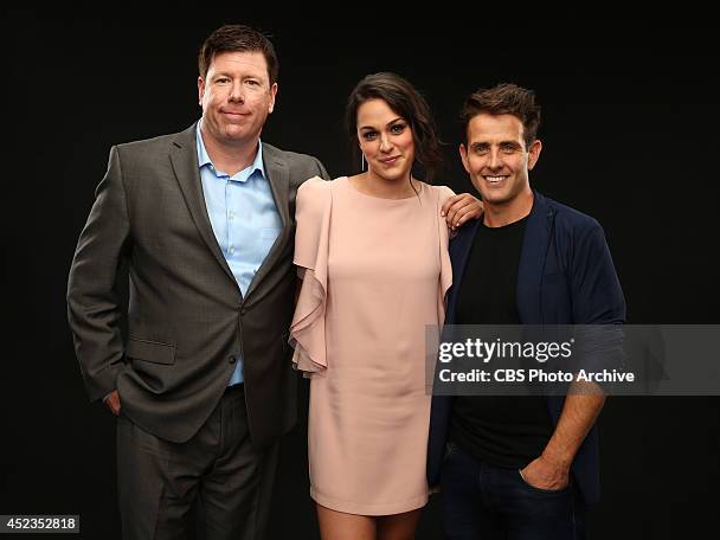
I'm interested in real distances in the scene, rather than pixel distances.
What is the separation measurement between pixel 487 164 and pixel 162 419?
4.23 feet

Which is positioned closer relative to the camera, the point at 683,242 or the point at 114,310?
the point at 114,310

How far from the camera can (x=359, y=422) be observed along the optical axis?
8.66ft

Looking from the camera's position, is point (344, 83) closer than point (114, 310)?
No

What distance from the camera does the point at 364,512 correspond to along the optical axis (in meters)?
2.68

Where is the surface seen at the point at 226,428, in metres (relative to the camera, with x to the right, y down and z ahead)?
(-0.43, 0.51, 2.79)

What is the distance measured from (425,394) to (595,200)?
1.75m

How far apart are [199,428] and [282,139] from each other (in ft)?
5.34

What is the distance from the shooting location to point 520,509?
7.95 feet

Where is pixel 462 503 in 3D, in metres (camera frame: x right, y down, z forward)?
(0.30, 0.69, 2.53)

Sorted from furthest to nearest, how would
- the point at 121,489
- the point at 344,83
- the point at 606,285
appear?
the point at 344,83 → the point at 121,489 → the point at 606,285

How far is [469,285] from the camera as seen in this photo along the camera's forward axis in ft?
8.30

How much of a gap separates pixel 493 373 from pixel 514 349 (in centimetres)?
10

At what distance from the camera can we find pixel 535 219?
248 centimetres

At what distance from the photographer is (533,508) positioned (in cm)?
241

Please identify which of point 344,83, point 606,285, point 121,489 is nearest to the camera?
point 606,285

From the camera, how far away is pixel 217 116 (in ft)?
8.87

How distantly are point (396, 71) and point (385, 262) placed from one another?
1.64 m

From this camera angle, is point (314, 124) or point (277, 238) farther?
point (314, 124)

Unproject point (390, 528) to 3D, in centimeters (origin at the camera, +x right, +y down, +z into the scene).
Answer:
(10, 84, 278)

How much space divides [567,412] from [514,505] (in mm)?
301

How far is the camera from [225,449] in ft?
9.25

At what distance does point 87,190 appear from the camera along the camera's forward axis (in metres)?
3.88
